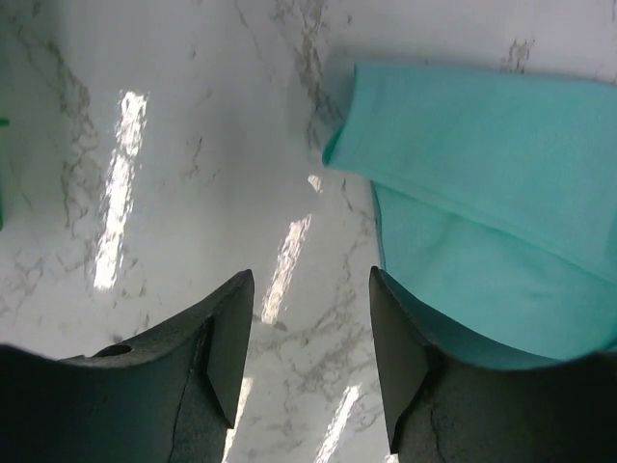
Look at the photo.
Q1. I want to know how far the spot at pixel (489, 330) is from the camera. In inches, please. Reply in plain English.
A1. The camera is separated from the spot at pixel (489, 330) by 9.8 in.

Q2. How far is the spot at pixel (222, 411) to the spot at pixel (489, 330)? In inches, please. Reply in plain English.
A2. The 3D distance between the spot at pixel (222, 411) and the spot at pixel (489, 330) comes to 8.1 in.

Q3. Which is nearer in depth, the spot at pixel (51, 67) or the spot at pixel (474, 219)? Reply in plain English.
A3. Of the spot at pixel (51, 67) and the spot at pixel (474, 219), the camera is closer to the spot at pixel (51, 67).

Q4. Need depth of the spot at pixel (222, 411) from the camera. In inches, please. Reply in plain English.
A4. From the viewpoint of this photo, the spot at pixel (222, 411) is 3.9 in away.

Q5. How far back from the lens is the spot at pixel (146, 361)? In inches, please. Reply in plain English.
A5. The image puts the spot at pixel (146, 361) at a depth of 2.5 in.

